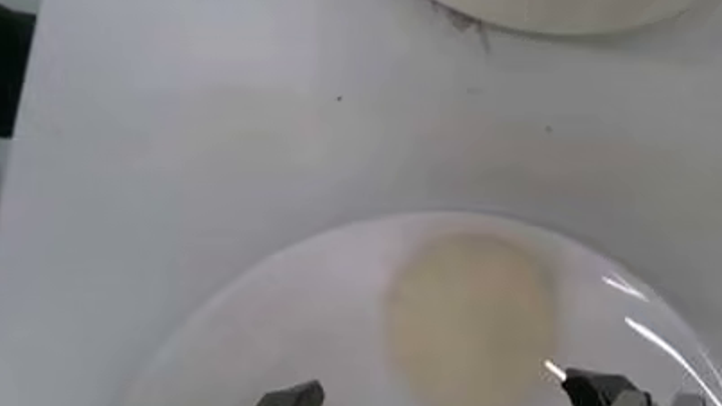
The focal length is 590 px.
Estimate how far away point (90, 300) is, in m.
0.280
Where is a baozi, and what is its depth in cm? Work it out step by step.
Position in the image: (467, 324)
Edges: (385, 326), (557, 326)
Size in pixels = 557 - 385 = 172 px
Physical size: about 8.8 cm
Distance from the camera = focal length * physical size / size in pixels = 590 * 8.8 / 172 = 30.2 cm
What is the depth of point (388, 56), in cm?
31.5
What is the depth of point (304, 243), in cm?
28.7
